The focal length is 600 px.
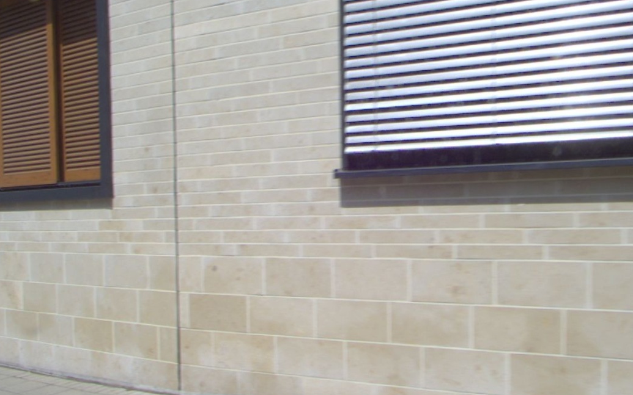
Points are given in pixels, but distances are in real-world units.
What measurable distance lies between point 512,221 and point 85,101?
401 cm

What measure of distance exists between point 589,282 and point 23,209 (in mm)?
4908

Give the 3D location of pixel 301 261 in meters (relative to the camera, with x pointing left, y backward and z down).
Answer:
(0.10, -4.14, 0.43)

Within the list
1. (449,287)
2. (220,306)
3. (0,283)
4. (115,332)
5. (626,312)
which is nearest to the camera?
(626,312)

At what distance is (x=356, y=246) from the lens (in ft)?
13.0

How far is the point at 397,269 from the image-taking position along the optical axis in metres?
3.85

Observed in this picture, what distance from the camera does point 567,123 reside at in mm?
3463

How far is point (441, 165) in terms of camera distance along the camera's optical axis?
12.0 feet

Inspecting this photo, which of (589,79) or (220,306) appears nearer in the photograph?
(589,79)

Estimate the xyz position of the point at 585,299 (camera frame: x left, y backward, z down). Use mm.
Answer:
(-1551, -3389, 566)

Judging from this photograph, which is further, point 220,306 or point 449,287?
point 220,306

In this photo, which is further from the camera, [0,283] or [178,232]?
[0,283]

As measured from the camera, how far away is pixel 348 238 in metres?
3.98

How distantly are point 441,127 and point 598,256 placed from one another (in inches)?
46.8

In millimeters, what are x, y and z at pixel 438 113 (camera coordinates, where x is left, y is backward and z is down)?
(-771, -3821, -504)

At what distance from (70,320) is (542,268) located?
3974mm

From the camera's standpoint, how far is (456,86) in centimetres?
374

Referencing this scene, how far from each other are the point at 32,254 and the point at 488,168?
166 inches

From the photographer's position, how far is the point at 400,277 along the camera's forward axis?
382 cm

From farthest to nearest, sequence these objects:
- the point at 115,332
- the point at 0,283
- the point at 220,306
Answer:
the point at 0,283 → the point at 115,332 → the point at 220,306

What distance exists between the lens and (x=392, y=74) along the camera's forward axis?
3952 mm

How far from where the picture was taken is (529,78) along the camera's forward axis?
3.56 metres

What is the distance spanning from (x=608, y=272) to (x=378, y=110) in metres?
1.69
